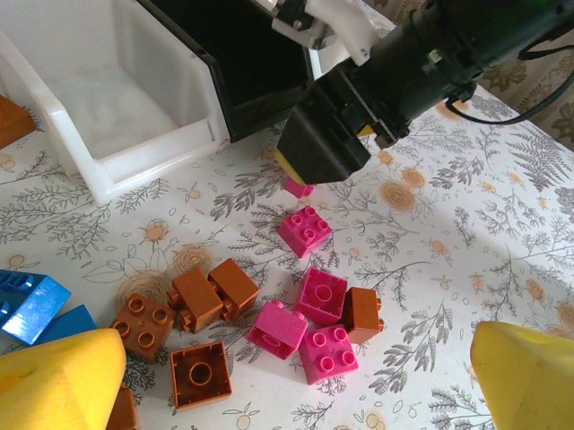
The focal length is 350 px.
Suppose the orange-brown lego @ (x=144, y=322) gets carried past the pink lego @ (x=278, y=331) to its far side. Would it go right or left across the image? Right
If you cut the photo in half but wanted to keep the orange lego @ (x=192, y=296), which half would you keep, right or left? Left
One person says the pink lego @ (x=278, y=331) is left of the orange-brown lego @ (x=144, y=322) in the camera view; another says right. Which word did the mistaken person use: left or right? Left
